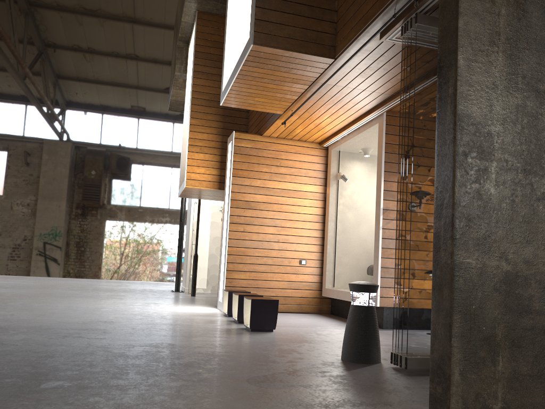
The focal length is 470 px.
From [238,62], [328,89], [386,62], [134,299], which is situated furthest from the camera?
[134,299]

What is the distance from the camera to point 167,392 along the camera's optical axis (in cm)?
281

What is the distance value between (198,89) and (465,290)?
26.6 ft

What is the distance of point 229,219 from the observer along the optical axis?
26.3 ft

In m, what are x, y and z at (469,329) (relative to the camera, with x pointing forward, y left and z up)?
(2.01, -0.84, -0.43)

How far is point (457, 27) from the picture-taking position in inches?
82.8

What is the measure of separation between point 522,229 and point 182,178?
29.5ft

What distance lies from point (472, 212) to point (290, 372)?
6.61 feet

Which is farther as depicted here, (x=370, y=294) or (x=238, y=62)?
(x=238, y=62)

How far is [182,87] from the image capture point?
11.6 meters

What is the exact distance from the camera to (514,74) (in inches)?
85.3

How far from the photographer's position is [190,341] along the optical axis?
15.5 ft

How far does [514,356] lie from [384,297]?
4413 mm

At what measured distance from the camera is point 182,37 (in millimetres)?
10438

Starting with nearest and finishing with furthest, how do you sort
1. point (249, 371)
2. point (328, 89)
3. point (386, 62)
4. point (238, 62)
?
point (249, 371), point (386, 62), point (238, 62), point (328, 89)

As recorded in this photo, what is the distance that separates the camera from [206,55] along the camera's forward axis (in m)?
9.30

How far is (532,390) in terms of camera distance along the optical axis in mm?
2079

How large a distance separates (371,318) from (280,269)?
415 cm

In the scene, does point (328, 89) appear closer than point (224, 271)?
Yes

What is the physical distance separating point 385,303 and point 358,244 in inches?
83.8

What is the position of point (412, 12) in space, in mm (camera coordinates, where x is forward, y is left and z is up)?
(4016, -1195, 1835)

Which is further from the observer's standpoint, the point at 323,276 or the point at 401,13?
the point at 323,276

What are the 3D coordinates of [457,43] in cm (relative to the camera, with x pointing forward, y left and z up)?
(210, -82, 82)
